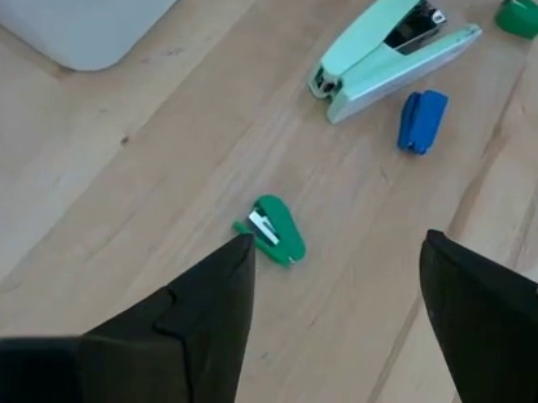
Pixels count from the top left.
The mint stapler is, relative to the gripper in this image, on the right.
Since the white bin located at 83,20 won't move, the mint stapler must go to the left in the image to meet it.
